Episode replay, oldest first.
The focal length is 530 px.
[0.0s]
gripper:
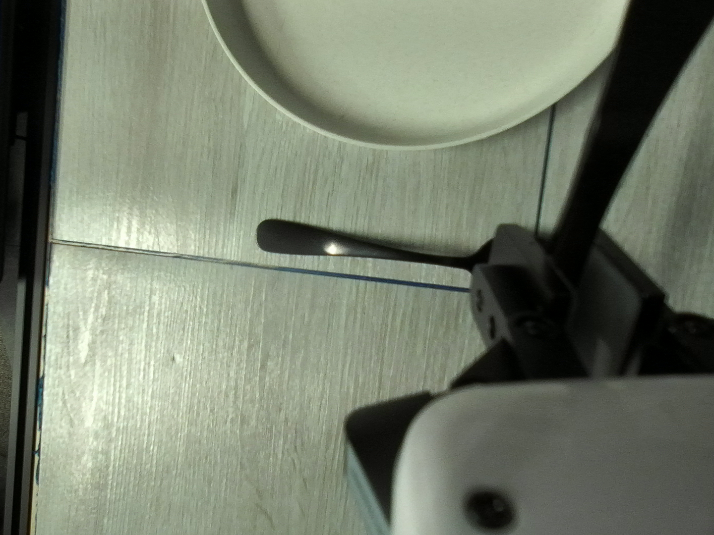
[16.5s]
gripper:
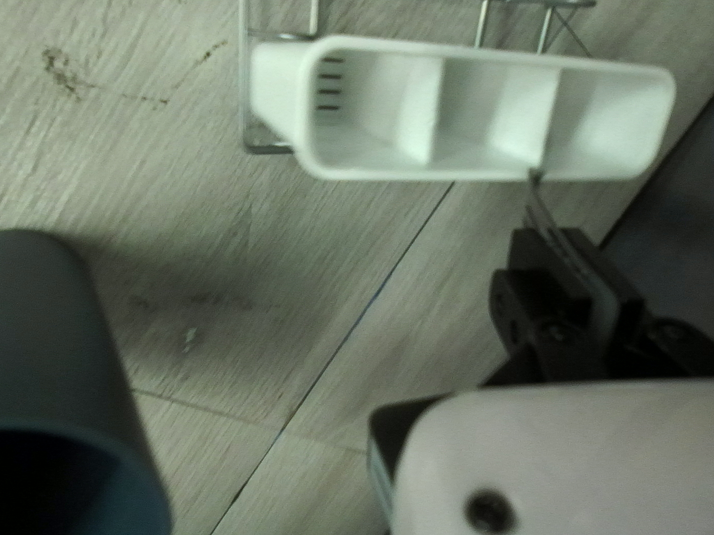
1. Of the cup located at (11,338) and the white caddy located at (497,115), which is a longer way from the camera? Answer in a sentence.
Given the cup located at (11,338) and the white caddy located at (497,115), the farther one from the lens is the white caddy.
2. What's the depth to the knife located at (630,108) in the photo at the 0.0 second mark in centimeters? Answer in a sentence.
Relative to the camera, the knife located at (630,108) in the photo at the 0.0 second mark sits at a depth of 11.6cm.
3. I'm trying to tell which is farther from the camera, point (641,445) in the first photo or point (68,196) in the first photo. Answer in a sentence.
Between point (641,445) in the first photo and point (68,196) in the first photo, the more distant from the lens is point (68,196) in the first photo.
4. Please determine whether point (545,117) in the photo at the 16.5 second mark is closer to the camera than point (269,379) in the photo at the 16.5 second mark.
yes
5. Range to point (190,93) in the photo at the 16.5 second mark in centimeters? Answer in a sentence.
Looking through the camera, point (190,93) in the photo at the 16.5 second mark is about 23.3cm away.
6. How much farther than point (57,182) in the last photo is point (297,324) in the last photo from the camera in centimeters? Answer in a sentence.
The difference in camera distance, point (297,324) in the last photo minus point (57,182) in the last photo, is 9.1cm.
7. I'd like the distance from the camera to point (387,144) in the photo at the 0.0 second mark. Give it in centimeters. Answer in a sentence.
The range from the camera to point (387,144) in the photo at the 0.0 second mark is 28.9cm.
